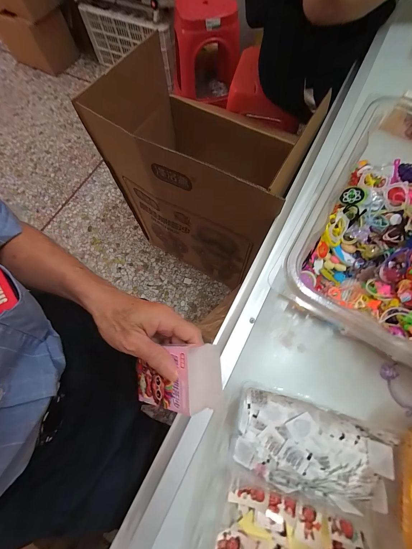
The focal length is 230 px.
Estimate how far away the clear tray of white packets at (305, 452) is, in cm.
27.5
